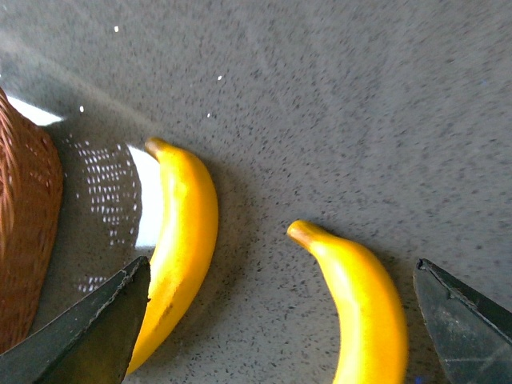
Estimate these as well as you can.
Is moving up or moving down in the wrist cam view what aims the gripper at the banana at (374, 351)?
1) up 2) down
2
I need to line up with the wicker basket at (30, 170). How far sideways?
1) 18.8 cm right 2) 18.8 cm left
2
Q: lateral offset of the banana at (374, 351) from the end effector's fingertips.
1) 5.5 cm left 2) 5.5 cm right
2
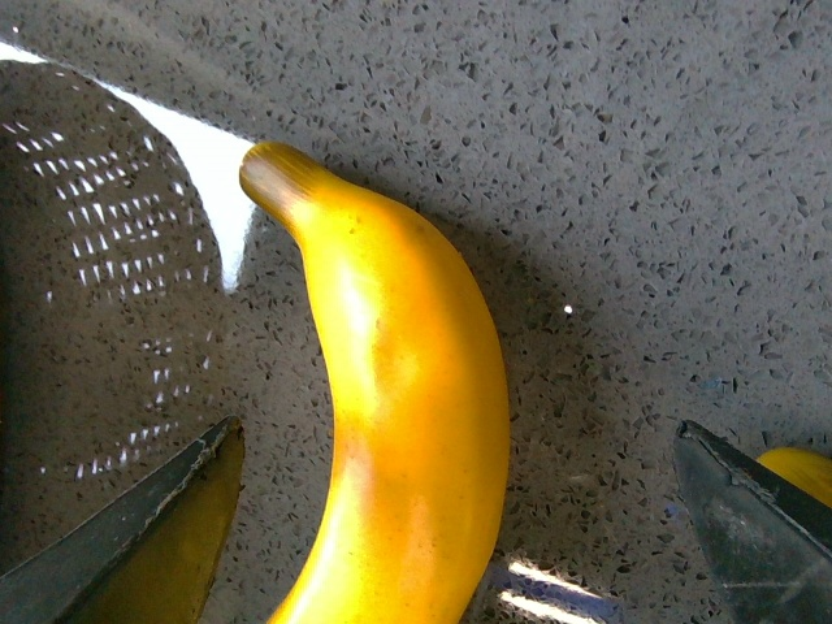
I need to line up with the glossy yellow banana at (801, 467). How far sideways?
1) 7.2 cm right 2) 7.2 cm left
1
